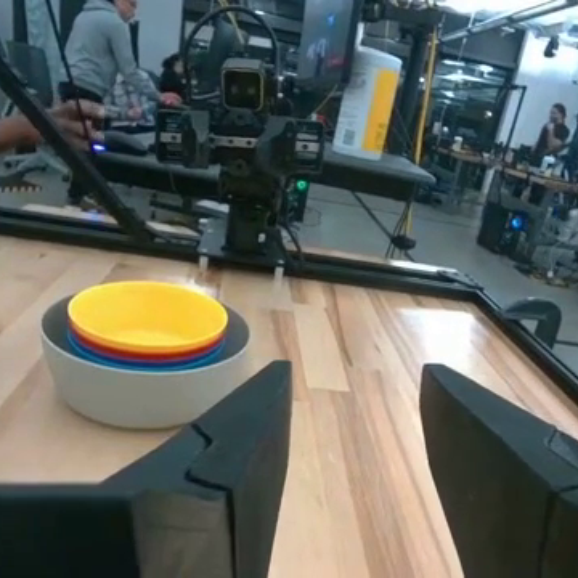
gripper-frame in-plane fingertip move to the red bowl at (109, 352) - 6 inches to the left / 4 inches down
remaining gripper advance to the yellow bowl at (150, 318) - 12 inches
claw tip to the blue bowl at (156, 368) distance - 11 inches
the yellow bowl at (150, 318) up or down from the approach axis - down
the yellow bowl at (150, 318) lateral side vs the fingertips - left
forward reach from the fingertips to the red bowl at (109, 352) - 8 inches
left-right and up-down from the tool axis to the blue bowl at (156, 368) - 5 inches to the left / 5 inches down
